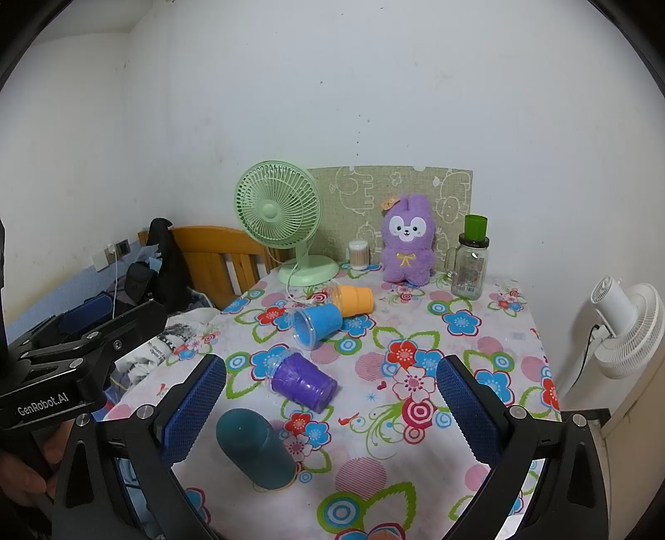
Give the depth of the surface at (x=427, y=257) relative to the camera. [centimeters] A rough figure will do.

roughly 59cm

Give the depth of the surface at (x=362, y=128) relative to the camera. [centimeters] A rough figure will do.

roughly 58cm

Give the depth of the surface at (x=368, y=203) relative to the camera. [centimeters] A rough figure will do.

roughly 68cm

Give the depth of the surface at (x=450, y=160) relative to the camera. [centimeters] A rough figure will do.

roughly 54cm

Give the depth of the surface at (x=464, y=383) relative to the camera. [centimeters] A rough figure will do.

roughly 8cm

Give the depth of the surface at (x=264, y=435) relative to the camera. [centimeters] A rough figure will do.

roughly 20cm

